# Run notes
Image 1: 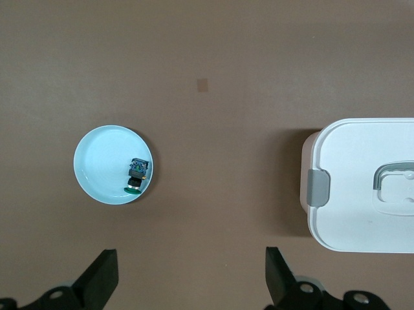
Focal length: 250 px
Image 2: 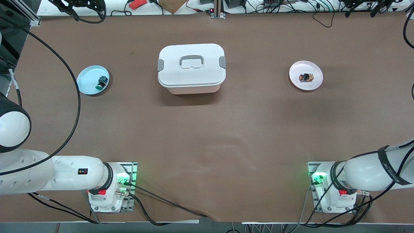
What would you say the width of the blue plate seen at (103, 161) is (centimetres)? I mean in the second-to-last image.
18.6 cm
